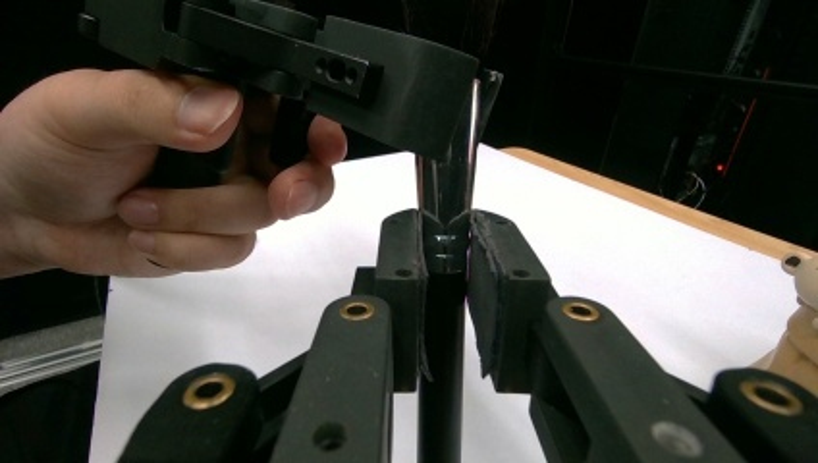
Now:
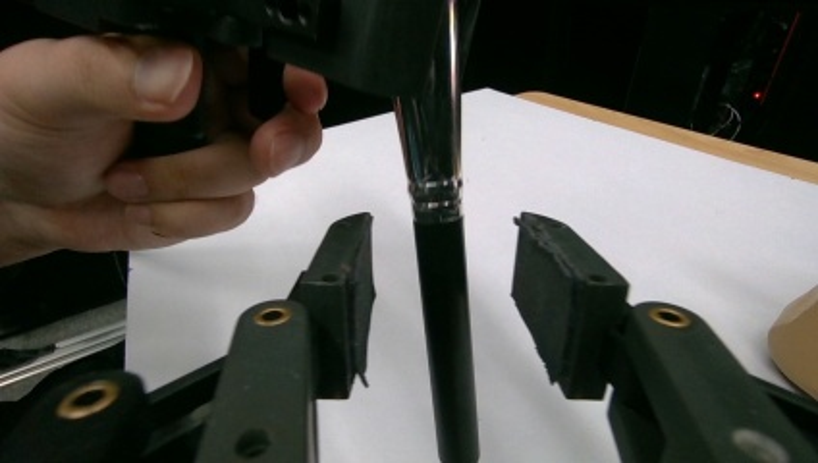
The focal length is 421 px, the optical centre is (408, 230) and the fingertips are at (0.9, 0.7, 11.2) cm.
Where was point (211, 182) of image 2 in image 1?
[221, 218]
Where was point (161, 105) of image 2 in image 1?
[199, 134]
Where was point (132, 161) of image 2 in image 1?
[147, 189]
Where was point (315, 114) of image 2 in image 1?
[331, 168]
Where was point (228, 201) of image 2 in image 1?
[232, 239]
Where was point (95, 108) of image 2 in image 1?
[133, 132]
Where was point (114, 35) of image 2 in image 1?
[166, 72]
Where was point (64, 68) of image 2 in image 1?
[113, 93]
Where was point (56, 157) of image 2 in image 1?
[81, 175]
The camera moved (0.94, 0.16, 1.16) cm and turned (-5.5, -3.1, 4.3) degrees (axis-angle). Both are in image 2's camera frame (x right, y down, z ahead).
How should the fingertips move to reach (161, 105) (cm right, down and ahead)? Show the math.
In image 1: (199, 134)
Lens distortion: small
Corrected for the turn = (199, 134) rotated by (5.5, 3.1, -4.3) degrees = (214, 109)
Shift in x = 214 − 161 = 53 px
Pixels from centre = 214 − 408 = -194 px
Depth = (focal length × move right − pixels from centre × move ahead) ÷ shift = (421 × 0.94 − (-194) × 1.16) ÷ 53 = (395.74 − (-225.04)) ÷ 53 = 620.78 ÷ 53 = 11.7 cm
Right of the camera = (x − centre x) × depth ÷ focal length = (161 − 408) × 11.7 ÷ 421 = -6.9 cm
Down from the camera = (y − centre y) × depth ÷ focal length = (105 − 230) × 11.7 ÷ 421 = -3.5 cm
Offset = (right, down, depth) − fingertips = (-6.9, -3.5, 11.7) − (0.9, 0.7, 11.2) = (-7.8, -4.2, 0.5) cm
Is that point where the fingertips would close? no
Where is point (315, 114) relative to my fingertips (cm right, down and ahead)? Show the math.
In image 1: (331, 168)
Lens distortion: small
Corrected for the turn = (331, 168) rotated by (5.5, 3.1, -4.3) degrees = (347, 132)
Shift in x = 347 − 315 = 32 px
Pixels from centre = 347 − 408 = -61 px
Depth = (focal length × move right − pixels from centre × move ahead) ÷ shift = (421 × 0.94 − (-61) × 1.16) ÷ 32 = (395.74 − (-70.76)) ÷ 32 = 466.5 ÷ 32 = 14.6 cm
Right of the camera = (x − centre x) × depth ÷ focal length = (315 − 408) × 14.6 ÷ 421 = -3.2 cm
Down from the camera = (y − centre y) × depth ÷ focal length = (114 − 230) × 14.6 ÷ 421 = -4.0 cm
Offset = (right, down, depth) − fingertips = (-3.2, -4.0, 14.6) − (0.9, 0.7, 11.2) = (-4.1, -4.7, 3.4) cm
Is that point where the fingertips would close? no
